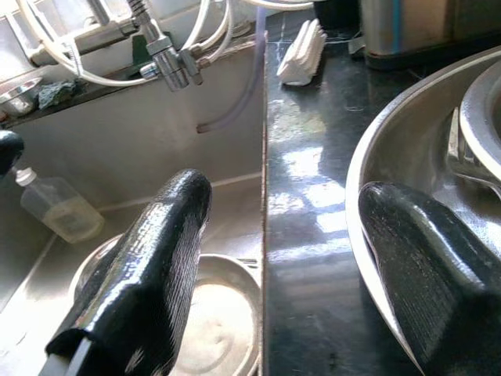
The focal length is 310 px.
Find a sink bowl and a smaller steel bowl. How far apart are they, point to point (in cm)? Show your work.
Sink bowl: at (402, 148), depth ≈ 15.3 cm
Smaller steel bowl: at (18, 102), depth ≈ 49.4 cm
Difference across the image ≈ 46.0 cm
Depth difference = 49.4 − 15.3 = 34.1 cm
Straight-line distance = √(difference across the image² + depth difference²) = √(46.0² + 34.1²) = 57.3 cm
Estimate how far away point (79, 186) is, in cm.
58.8
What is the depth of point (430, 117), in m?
0.158
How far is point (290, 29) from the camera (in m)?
0.368
